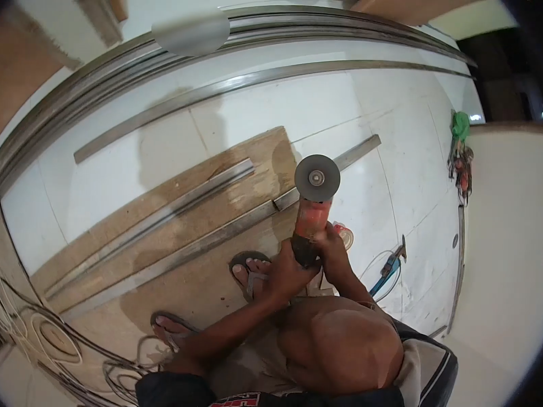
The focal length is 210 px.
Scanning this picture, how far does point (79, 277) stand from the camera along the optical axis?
1.216ft

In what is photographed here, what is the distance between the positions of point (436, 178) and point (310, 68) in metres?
0.77

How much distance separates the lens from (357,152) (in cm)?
59.7

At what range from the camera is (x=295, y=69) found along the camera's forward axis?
0.51 metres

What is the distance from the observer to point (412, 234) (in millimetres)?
735

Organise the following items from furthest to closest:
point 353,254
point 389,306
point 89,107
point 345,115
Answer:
1. point 389,306
2. point 353,254
3. point 345,115
4. point 89,107

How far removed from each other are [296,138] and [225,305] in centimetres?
50.5

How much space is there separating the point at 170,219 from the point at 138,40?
444 mm

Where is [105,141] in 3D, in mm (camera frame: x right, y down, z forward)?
(-402, -154, 375)

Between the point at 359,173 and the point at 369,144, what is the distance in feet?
0.35

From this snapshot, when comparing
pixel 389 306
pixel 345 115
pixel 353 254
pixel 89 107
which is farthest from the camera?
pixel 389 306

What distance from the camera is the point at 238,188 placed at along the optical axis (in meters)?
0.50

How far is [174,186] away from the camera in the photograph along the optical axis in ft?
1.48

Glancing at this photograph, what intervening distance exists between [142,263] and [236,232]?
26.1 cm

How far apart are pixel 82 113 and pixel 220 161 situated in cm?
37.8

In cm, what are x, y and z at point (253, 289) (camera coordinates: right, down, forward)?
(-4.4, 21.7, 49.7)

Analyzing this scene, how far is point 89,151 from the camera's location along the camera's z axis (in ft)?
1.18

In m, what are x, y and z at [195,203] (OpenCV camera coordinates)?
(-0.177, 0.000, 0.463)

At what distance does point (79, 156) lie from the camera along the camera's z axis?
13.81 inches

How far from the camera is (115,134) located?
1.257 feet

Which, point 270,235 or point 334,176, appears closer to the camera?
point 334,176

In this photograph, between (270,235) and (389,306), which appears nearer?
(270,235)

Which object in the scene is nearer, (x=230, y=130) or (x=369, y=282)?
(x=230, y=130)
